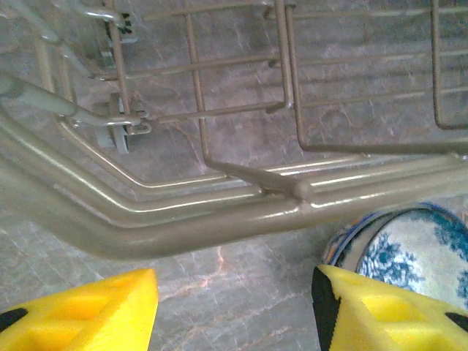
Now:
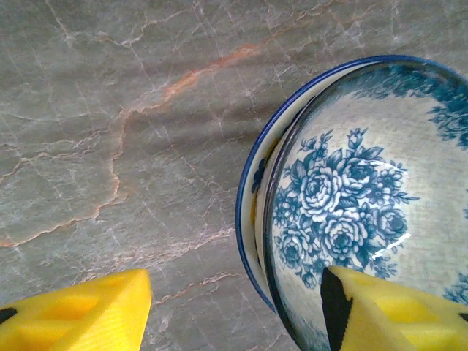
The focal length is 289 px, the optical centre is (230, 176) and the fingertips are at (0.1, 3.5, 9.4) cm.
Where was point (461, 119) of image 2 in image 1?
[451, 235]
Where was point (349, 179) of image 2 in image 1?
[378, 263]
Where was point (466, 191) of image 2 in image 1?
[456, 278]
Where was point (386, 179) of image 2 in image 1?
[402, 265]
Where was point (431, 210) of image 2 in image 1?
[434, 288]
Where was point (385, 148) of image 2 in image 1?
[402, 244]
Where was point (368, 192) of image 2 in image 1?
[390, 272]
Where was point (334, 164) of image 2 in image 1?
[369, 254]
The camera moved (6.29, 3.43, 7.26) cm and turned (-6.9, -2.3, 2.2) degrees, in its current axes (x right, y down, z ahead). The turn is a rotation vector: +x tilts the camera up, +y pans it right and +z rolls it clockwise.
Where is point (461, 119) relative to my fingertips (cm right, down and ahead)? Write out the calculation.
Same point in image 1: (451, 235)
Lens distortion: small
With the camera's turn undone = (451, 235) rotated by (6.9, 2.3, -2.2) degrees = (468, 192)
Parallax in y = 192 − 119 = 73 px
Pixels from centre = 192 − 176 = 16 px
Depth = (focal length × move down − pixels from centre × move ahead) ÷ parallax = (289 × 3.43 − 16 × 7.26) ÷ 73 = (991.27 − 116.16) ÷ 73 = 875.11 ÷ 73 = 12.0 cm
Right of the camera = (x − centre x) × depth ÷ focal length = (461 − 230) × 12.0 ÷ 289 = 9.6 cm
Down from the camera = (y − centre y) × depth ÷ focal length = (119 − 176) × 12.0 ÷ 289 = -2.4 cm
Offset = (right, down, depth) − fingertips = (9.6, -2.4, 12.0) − (0.1, 3.5, 9.4) = (9.5, -5.9, 2.6) cm
Between the fingers? no
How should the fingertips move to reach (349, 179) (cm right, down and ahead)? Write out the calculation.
Same point in image 1: (378, 263)
Lens distortion: small
With the camera's turn undone = (378, 263) rotated by (6.9, 2.3, -2.2) degrees = (391, 222)
Parallax in y = 222 − 179 = 43 px
Pixels from centre = 222 − 176 = 46 px
Depth = (focal length × move down − pixels from centre × move ahead) ÷ parallax = (289 × 3.43 − 46 × 7.26) ÷ 43 = (991.27 − 333.96) ÷ 43 = 657.31 ÷ 43 = 15.3 cm
Right of the camera = (x − centre x) × depth ÷ focal length = (349 − 230) × 15.3 ÷ 289 = 6.3 cm
Down from the camera = (y − centre y) × depth ÷ focal length = (179 − 176) × 15.3 ÷ 289 = 0.2 cm
Offset = (right, down, depth) − fingertips = (6.3, 0.2, 15.3) − (0.1, 3.5, 9.4) = (6.2, -3.3, 5.9) cm
Between the fingers? no
